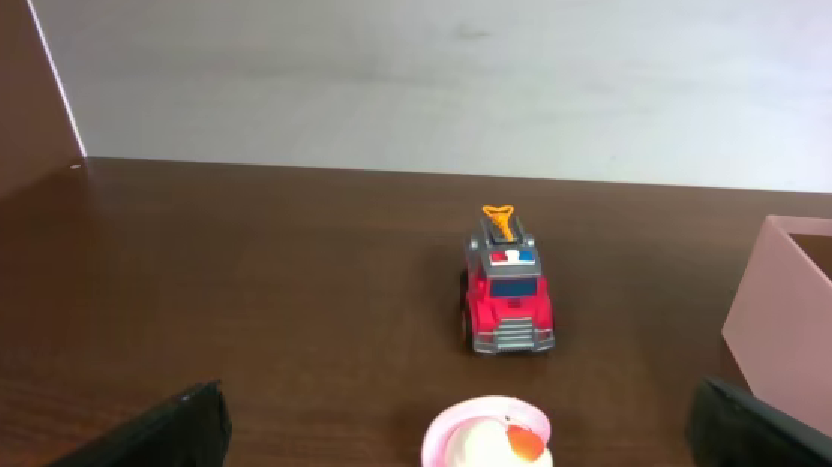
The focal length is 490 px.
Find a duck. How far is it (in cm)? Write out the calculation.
Position in the image: (487, 451)
Edges: (421, 449), (549, 449)
Size in pixels = 549 − 421 = 128 px
Actual size ≈ 6.4 cm
Depth = focal length × actual size ÷ size in pixels = 490 × 6.4 ÷ 128 = 24.5 cm
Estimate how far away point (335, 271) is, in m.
0.433
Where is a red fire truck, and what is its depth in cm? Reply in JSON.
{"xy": [504, 294], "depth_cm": 33.4}
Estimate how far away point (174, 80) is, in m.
0.602
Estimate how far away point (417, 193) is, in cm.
57.7
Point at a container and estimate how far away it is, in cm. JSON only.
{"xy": [798, 337], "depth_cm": 27.2}
